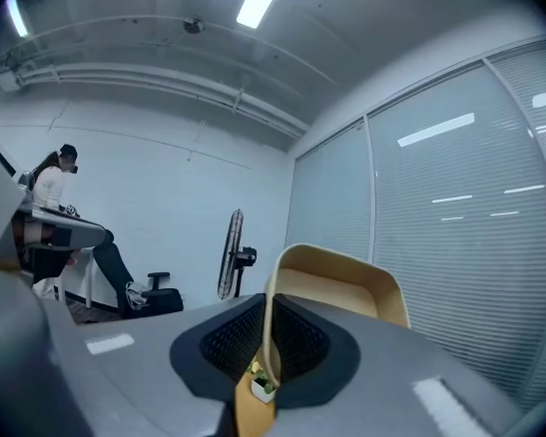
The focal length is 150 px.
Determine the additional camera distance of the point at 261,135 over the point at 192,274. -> approximately 0.52 m
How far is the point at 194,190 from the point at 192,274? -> approximately 0.94 m
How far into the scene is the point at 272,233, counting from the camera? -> approximately 1.91 m
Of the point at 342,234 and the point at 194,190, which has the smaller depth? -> the point at 342,234
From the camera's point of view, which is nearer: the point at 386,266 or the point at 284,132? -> the point at 386,266
